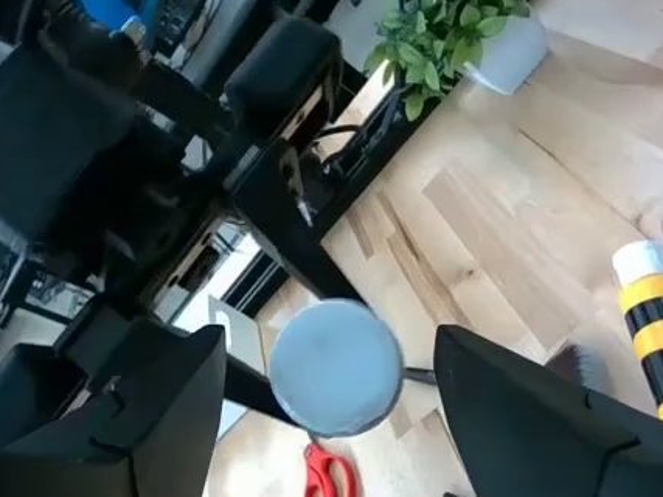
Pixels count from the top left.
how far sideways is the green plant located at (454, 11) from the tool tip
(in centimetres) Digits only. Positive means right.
11.5

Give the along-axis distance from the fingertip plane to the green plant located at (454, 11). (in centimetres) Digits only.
32.2

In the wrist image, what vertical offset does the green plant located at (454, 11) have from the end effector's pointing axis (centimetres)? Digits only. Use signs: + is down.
-10.1

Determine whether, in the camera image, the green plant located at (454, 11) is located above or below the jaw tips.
above

